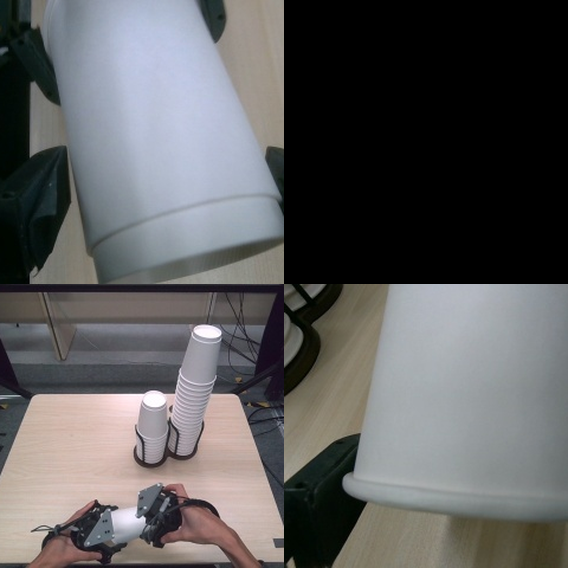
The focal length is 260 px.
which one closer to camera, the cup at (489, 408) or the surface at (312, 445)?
the cup at (489, 408)
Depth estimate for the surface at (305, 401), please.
23.0 centimeters
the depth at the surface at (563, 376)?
5.3 centimeters
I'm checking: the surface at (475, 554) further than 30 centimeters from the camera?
nope
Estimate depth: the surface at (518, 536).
11.7 centimeters
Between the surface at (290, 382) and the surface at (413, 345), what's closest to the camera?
the surface at (413, 345)
